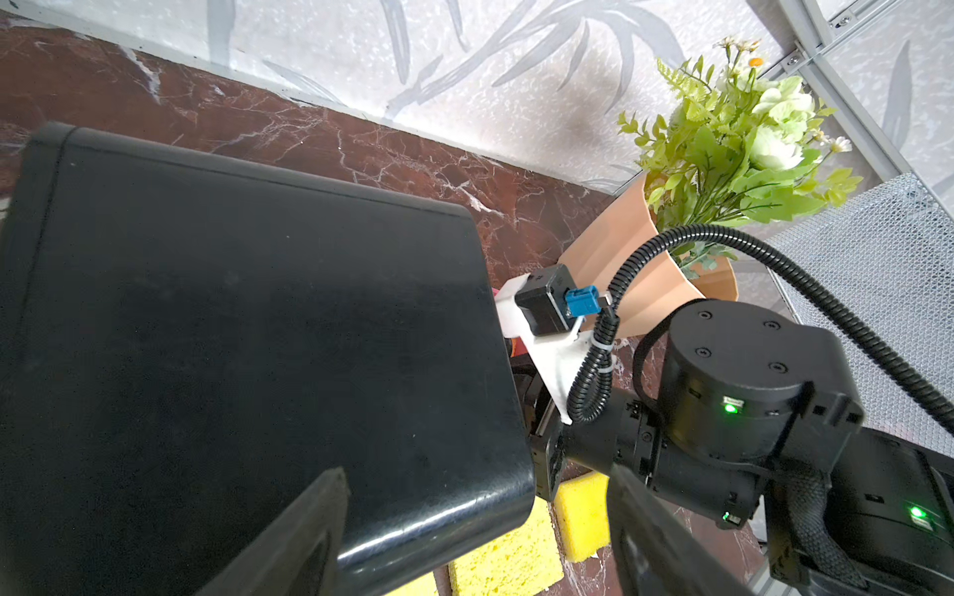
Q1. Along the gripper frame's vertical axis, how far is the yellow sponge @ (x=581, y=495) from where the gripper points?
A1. 0.281 meters down

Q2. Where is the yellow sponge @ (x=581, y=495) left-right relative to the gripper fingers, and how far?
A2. 0.125 meters to the right

